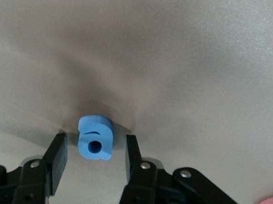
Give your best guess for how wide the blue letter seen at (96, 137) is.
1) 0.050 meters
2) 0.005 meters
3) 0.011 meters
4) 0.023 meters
4
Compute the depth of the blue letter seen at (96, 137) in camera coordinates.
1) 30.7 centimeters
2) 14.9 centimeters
2
